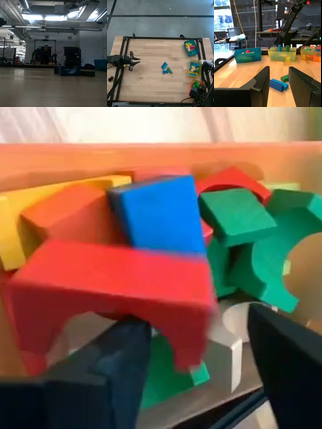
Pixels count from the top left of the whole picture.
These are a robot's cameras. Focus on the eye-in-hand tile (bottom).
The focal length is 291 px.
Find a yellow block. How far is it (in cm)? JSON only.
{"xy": [5, 223], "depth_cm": 10.0}
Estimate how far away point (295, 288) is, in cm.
19.3
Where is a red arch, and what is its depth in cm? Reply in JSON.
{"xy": [115, 286], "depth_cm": 8.3}
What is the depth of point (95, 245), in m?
0.096
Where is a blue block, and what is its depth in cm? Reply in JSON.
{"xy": [158, 213], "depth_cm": 10.3}
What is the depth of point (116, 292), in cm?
8.2
